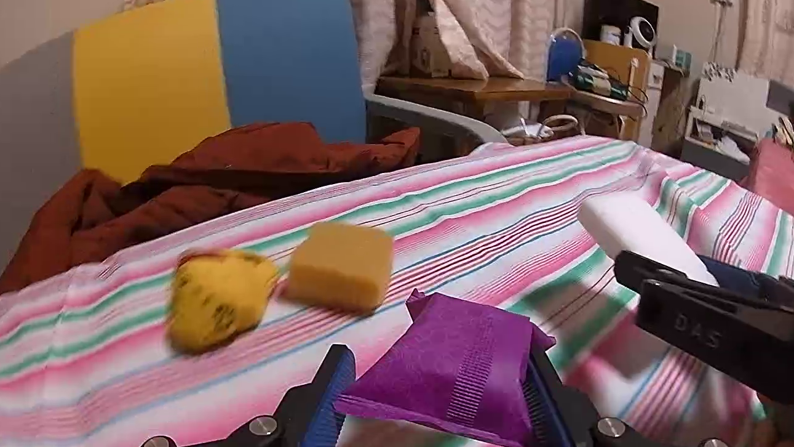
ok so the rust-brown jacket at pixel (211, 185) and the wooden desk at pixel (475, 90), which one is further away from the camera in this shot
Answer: The wooden desk
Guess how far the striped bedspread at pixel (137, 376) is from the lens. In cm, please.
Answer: ~16.3cm
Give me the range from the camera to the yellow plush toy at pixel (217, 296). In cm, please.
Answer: ~18.2cm
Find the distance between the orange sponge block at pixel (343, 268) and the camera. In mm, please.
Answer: ~223mm
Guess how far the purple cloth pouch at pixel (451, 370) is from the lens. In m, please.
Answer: ~0.097m
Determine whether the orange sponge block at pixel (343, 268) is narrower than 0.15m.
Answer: Yes
